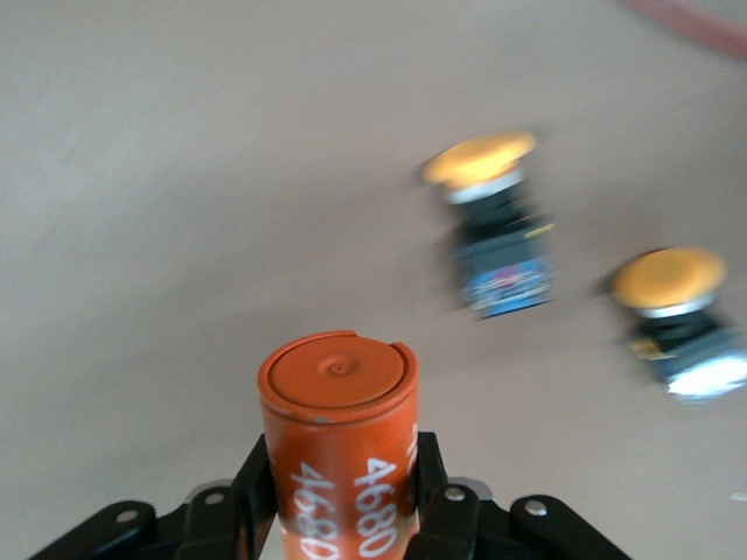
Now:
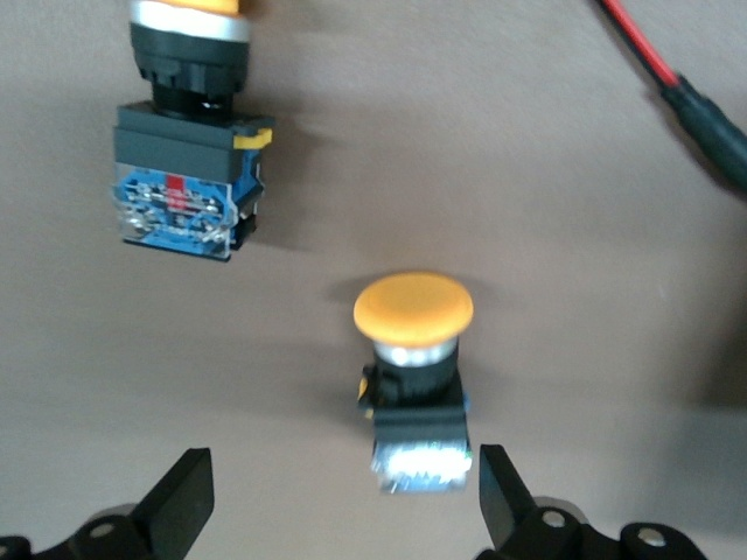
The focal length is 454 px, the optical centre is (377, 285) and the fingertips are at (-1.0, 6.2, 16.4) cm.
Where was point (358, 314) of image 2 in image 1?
[627, 296]
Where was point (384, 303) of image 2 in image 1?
[647, 282]
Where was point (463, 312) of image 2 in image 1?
[718, 268]
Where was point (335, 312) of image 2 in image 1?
[596, 303]
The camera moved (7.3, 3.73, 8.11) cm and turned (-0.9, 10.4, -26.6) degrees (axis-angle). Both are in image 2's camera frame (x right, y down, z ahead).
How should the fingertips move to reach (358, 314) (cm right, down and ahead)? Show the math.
Same point in image 1: (627, 296)
Lens distortion: small
With the camera's turn undone = (627, 296) rotated by (0.9, -10.4, 26.6) degrees = (504, 373)
Disparity in x = 504 - 358 = 146 px
Pixels from centre = 504 - 377 = 127 px
Depth = (focal length * move right - pixels from centre * move ahead) / disparity = (454 * 7.3 - 127 * 8.11) / 146 = (3314.2 - 1029.97) / 146 = 2284.23 / 146 = 15.6 cm
Right of the camera = (x - centre x) * depth / focal length = (358 - 377) * 15.6 / 454 = -0.7 cm
Down from the camera = (y - centre y) * depth / focal length = (314 - 285) * 15.6 / 454 = 1.0 cm
From the fingertips = (right, down, depth) - fingertips = (-0.7, 1.0, 15.6) - (-1.0, 6.2, 16.4) = (0.3, -5.2, -0.8) cm
Between the fingers? no
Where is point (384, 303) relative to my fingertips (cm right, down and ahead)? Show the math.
Same point in image 1: (647, 282)
Lens distortion: small
With the camera's turn undone = (647, 282) rotated by (0.9, -10.4, 26.6) degrees = (525, 369)
Disparity in x = 525 - 384 = 141 px
Pixels from centre = 525 - 377 = 148 px
Depth = (focal length * move right - pixels from centre * move ahead) / disparity = (454 * 7.3 - 148 * 8.11) / 141 = (3314.2 - 1200.28) / 141 = 2113.92 / 141 = 15.0 cm
Right of the camera = (x - centre x) * depth / focal length = (384 - 377) * 15.0 / 454 = 0.2 cm
Down from the camera = (y - centre y) * depth / focal length = (303 - 285) * 15.0 / 454 = 0.6 cm
From the fingertips = (right, down, depth) - fingertips = (0.2, 0.6, 15.0) - (-1.0, 6.2, 16.4) = (1.2, -5.6, -1.4) cm
Between the fingers? no
